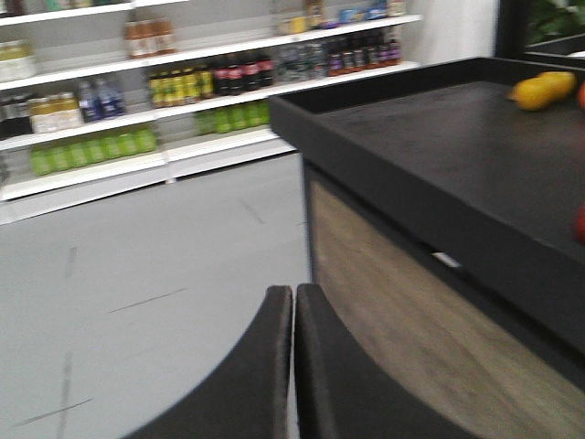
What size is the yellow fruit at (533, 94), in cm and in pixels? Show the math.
Real span ≈ 7.7 cm
Edge pixels: (526, 79), (540, 108)
Apparent span = √((540 − 526)² + (108 − 79)²) = 32 px
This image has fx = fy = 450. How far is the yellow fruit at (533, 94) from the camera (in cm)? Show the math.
Depth = focal length × real span / apparent span = 450 × 7.7 / 32 = 108.3 cm
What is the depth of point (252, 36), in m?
3.128
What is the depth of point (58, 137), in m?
2.572
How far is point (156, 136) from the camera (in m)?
3.060
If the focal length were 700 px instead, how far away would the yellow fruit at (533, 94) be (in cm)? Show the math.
Depth = focal length × real span / apparent span = 700 × 7.7 / 32 = 168.4 cm
